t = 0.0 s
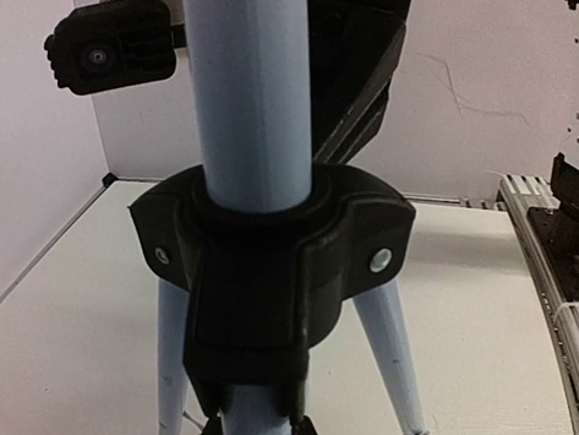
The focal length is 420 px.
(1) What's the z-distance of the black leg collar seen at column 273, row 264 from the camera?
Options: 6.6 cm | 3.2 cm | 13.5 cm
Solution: 6.6 cm
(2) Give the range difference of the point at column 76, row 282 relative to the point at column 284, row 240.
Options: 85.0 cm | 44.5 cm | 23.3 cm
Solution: 44.5 cm
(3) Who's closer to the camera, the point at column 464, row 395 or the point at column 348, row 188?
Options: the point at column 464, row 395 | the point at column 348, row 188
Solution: the point at column 348, row 188
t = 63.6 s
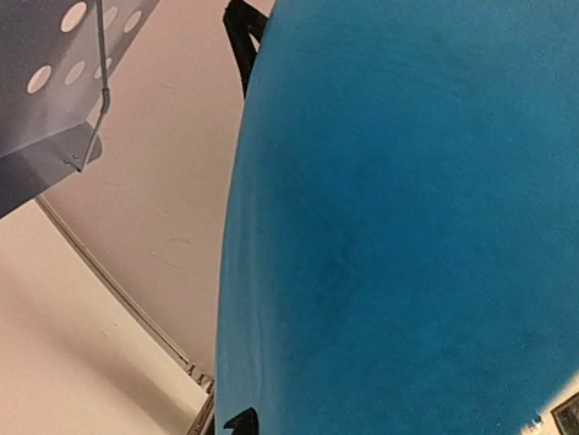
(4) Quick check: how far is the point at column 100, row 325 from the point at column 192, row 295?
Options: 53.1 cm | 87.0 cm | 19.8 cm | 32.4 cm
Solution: 19.8 cm
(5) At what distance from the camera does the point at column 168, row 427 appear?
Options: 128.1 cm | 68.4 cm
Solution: 68.4 cm
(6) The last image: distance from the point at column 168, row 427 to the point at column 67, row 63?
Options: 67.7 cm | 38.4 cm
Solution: 67.7 cm
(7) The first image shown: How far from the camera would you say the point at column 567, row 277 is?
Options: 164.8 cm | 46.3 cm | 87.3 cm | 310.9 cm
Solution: 46.3 cm
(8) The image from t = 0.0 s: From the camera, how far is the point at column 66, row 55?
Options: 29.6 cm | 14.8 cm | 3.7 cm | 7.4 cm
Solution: 14.8 cm
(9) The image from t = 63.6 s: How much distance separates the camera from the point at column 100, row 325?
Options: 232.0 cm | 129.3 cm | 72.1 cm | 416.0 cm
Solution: 72.1 cm
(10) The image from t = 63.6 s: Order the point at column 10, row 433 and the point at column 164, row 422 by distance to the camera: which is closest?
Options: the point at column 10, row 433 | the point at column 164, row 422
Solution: the point at column 10, row 433
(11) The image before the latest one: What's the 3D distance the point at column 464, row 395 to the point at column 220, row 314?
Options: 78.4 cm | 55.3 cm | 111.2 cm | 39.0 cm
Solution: 39.0 cm
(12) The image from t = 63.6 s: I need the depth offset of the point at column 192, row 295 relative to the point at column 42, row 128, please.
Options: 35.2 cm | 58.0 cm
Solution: 58.0 cm
